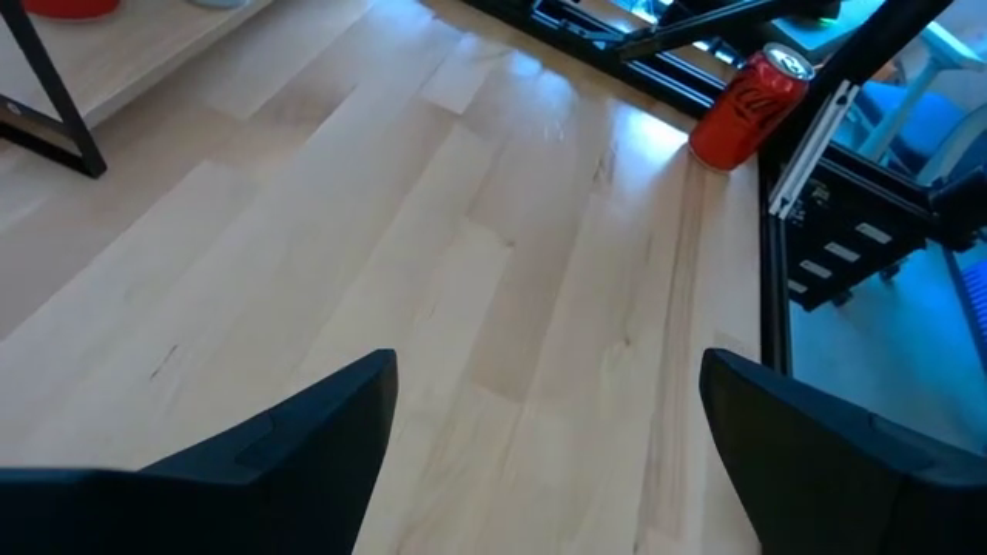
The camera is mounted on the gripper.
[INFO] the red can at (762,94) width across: 6.1 centimeters.
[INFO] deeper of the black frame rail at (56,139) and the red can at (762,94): The red can.
